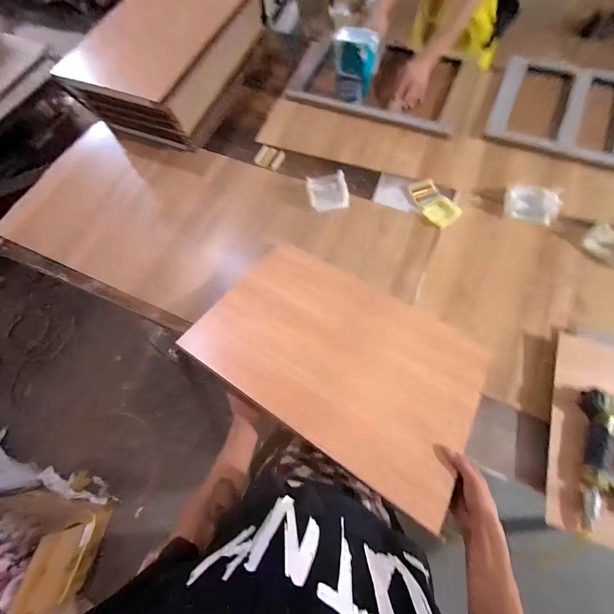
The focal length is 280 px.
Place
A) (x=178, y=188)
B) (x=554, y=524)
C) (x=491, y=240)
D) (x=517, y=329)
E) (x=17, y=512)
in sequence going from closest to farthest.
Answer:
(x=554, y=524) → (x=517, y=329) → (x=491, y=240) → (x=178, y=188) → (x=17, y=512)

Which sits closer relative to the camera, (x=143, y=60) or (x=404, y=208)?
(x=404, y=208)

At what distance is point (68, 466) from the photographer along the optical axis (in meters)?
1.284

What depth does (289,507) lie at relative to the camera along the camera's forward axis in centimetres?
28.2

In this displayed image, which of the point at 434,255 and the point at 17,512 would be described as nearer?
the point at 434,255

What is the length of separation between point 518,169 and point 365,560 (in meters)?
0.972

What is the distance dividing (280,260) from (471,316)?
48.5cm

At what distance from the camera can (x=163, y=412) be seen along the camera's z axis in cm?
143.3

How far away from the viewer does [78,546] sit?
3.496 feet

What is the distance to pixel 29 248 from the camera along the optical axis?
2.419 feet

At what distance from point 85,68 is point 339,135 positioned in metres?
0.765

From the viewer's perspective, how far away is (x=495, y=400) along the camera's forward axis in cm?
59.7

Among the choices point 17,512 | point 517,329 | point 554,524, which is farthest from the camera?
point 17,512

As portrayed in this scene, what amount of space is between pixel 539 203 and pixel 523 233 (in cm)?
9.7

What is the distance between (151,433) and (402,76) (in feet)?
5.949

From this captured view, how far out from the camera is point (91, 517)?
46.43 inches

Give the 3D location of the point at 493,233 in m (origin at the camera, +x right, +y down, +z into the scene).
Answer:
(0.490, -0.192, 0.725)

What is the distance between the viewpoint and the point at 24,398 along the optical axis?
1.376 meters

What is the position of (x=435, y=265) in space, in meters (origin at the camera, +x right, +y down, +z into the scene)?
(0.331, -0.107, 0.713)

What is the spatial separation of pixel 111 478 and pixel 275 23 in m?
2.828

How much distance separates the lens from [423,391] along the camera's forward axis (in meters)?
0.546

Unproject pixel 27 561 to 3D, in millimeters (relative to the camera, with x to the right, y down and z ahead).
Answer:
(-959, 871, 946)

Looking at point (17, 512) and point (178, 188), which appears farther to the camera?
point (17, 512)
